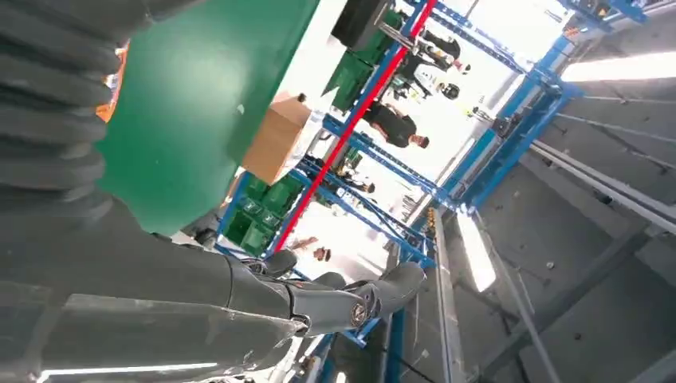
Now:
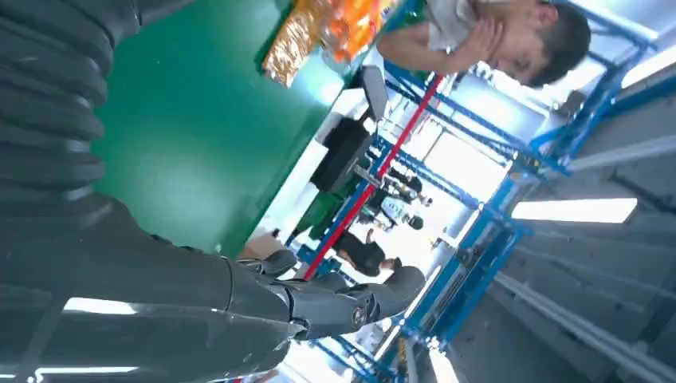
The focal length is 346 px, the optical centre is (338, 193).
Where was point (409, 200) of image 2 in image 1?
[445, 67]
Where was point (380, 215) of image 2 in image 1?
[413, 84]
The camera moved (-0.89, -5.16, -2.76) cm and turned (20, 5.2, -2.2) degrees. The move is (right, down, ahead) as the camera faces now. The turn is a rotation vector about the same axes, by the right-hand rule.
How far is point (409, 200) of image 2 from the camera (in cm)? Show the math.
Same point in image 1: (445, 67)
Lens distortion: small
Without the rotation = (445, 67) rotated by (-20, -5.2, 2.2) degrees = (408, 198)
Disparity in y = 198 - 200 = -2 px, too small to triangulate
Estimated depth ≈ 437.1 cm
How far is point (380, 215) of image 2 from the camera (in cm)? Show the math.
Same point in image 1: (413, 84)
Lens distortion: small
Without the rotation = (413, 84) rotated by (-20, -5.2, 2.2) degrees = (379, 211)
Disparity in y = 211 - 215 = -4 px, too small to triangulate
Estimated depth ≈ 433.6 cm
